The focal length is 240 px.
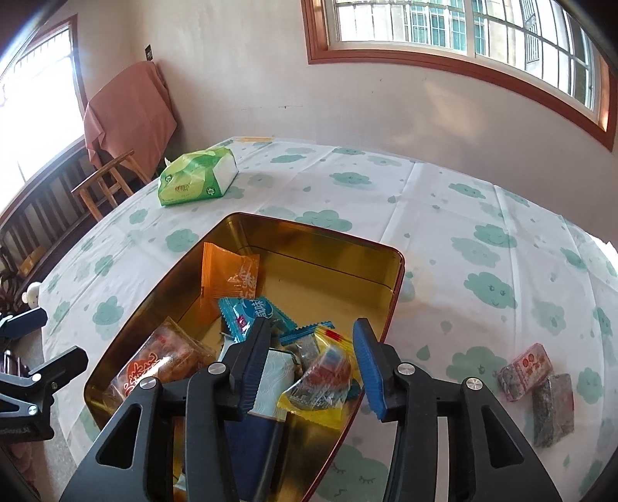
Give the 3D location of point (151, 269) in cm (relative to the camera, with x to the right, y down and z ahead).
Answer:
(-20.5, 1.0, 26.0)

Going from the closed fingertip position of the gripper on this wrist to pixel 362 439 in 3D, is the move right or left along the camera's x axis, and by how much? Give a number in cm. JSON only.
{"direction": "right", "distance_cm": 3.4}

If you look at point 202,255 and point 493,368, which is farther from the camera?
point 202,255

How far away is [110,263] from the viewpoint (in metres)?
0.28

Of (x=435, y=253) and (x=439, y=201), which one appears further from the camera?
(x=439, y=201)

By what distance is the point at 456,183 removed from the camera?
339mm

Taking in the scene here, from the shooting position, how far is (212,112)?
55.94 inches

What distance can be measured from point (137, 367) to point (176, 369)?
34 mm

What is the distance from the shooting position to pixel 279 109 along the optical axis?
1.16m

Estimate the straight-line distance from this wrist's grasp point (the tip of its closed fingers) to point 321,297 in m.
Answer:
0.08

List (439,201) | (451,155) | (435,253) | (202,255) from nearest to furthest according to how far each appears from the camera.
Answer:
(202,255)
(435,253)
(439,201)
(451,155)

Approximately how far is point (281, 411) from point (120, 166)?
2.31 metres

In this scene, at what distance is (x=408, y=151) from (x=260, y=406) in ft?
3.71

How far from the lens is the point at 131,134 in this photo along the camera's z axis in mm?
1339

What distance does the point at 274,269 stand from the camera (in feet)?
0.78

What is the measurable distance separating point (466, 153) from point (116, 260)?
119.9cm

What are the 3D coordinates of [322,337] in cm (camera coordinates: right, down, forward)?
(0.8, 4.8, 14.6)

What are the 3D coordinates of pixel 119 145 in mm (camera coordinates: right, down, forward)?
(-1527, -933, 1282)

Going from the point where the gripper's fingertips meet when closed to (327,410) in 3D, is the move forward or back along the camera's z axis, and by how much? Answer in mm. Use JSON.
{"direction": "back", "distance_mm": 25}

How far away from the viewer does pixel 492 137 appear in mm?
668

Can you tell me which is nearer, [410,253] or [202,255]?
[202,255]

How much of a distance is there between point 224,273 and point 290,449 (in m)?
0.14

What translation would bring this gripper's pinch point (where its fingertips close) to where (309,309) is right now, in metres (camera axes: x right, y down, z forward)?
(-0.001, 0.005, 0.073)

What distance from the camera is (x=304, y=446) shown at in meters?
0.12

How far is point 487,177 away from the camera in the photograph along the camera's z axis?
30.99 inches

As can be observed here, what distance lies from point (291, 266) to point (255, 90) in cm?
141.2

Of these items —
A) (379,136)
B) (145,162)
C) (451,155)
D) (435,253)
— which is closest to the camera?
(435,253)
